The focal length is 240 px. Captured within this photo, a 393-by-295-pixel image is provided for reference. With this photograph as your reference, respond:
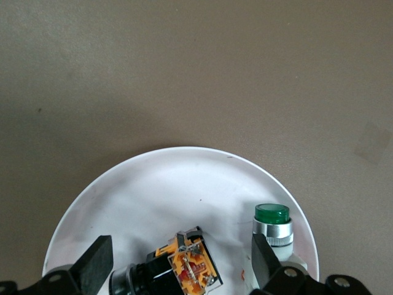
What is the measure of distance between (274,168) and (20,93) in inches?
7.49

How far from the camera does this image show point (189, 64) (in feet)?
0.568

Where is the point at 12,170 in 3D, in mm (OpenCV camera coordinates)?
(-129, 14, 164)

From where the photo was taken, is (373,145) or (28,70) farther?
(373,145)

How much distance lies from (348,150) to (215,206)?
115 millimetres

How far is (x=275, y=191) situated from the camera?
0.545ft

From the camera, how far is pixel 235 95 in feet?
0.583

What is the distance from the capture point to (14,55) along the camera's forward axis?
0.529ft

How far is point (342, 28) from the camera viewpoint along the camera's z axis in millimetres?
183

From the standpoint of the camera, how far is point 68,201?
6.64 inches

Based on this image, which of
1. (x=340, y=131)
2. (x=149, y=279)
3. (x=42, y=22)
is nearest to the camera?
(x=149, y=279)

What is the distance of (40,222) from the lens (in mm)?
167

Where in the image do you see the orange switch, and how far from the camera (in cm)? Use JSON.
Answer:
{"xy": [187, 267], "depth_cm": 14.4}

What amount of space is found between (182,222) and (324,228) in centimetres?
11.4

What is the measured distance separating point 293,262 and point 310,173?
0.220 ft

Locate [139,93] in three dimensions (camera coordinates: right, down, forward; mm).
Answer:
(-43, -41, 171)

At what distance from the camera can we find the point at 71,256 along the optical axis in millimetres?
162

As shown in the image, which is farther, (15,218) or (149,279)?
(15,218)
